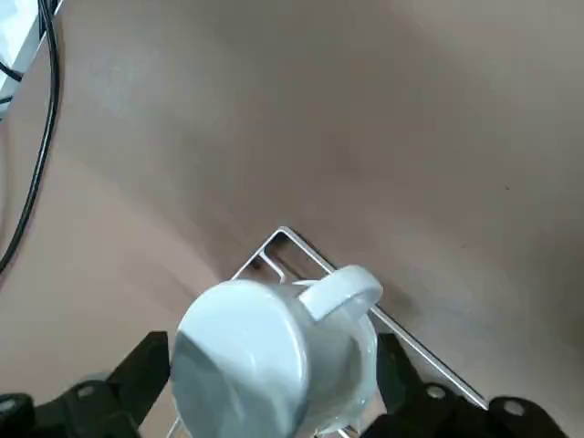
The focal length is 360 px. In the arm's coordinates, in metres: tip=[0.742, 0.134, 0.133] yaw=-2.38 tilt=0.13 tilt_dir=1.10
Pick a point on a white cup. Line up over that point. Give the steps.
White cup: pixel (275, 359)
Where the gripper would land: (274, 338)
Gap right in the picture: about 0.007 m
Gap up in the picture: about 0.010 m, after correcting for the viewing angle (in raw pixels, the point is below the landing spot)
Picture right, in the arm's axes = (cos(yaw), sin(yaw)) = (cos(-2.38), sin(-2.38)) = (-0.724, -0.690)
Picture up, in the arm's axes = (-sin(yaw), cos(yaw)) = (0.690, -0.724)
Move = gap right * picture right + gap up * picture up = 0.007 * (-0.724, -0.690) + 0.010 * (0.690, -0.724) = (0.002, -0.012) m
New position = tip + move = (0.742, 0.134) + (0.002, -0.012) = (0.744, 0.122) m
Distance to move = sqrt(0.002^2 + (-0.012)^2) = 0.012 m
Lined up already (within 0.02 m)? 0.012 < 0.02, so yes
